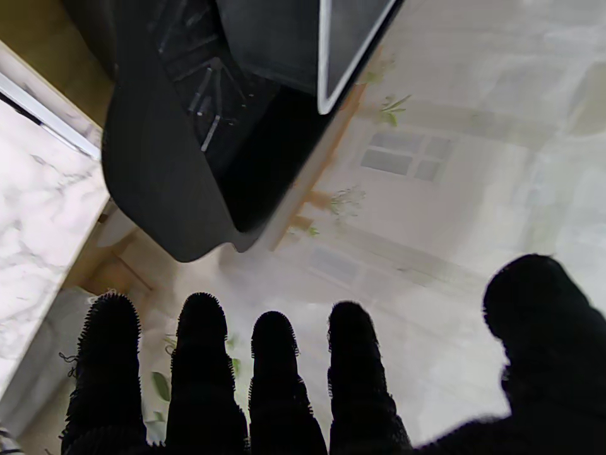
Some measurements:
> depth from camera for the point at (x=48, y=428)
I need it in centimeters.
58.9 centimeters
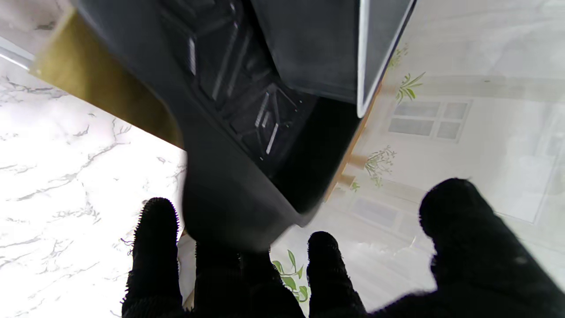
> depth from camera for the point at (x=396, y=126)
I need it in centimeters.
58.8 centimeters
